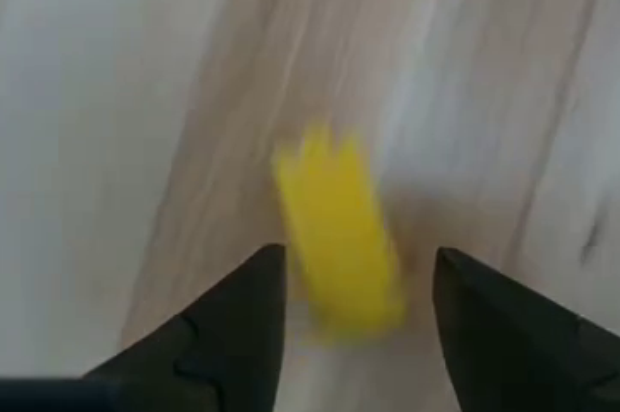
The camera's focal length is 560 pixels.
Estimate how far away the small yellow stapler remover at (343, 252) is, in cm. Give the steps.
Actual size ≈ 4.5 cm
Endpoints: (306, 130), (370, 338)
Size in the image = √((370 − 306)² + (338 − 130)²) = 218 px
Distance = focal length × actual size / size in the image = 560 × 4.5 / 218 = 11.6 cm
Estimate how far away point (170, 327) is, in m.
0.071
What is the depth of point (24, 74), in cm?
11.8
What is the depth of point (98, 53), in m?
0.118
